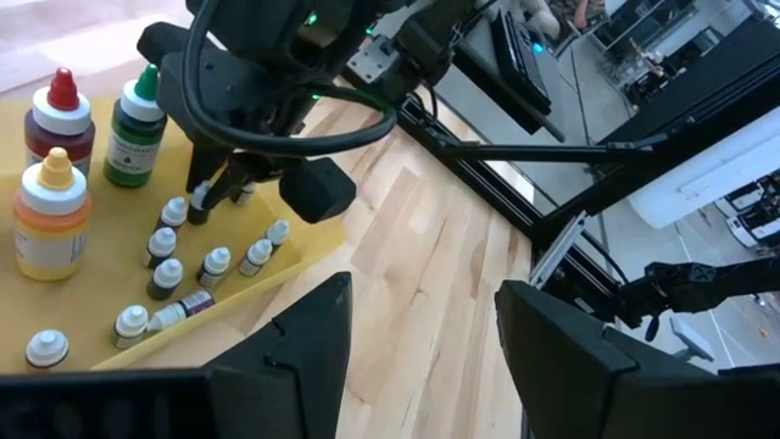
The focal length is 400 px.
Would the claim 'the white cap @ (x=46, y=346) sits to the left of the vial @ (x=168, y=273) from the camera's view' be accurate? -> Yes
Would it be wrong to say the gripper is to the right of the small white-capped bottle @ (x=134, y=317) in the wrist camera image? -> No
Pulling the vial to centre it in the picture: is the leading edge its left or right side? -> Right
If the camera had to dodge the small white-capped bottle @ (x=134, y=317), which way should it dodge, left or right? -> Right
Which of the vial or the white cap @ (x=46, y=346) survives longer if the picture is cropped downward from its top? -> The white cap
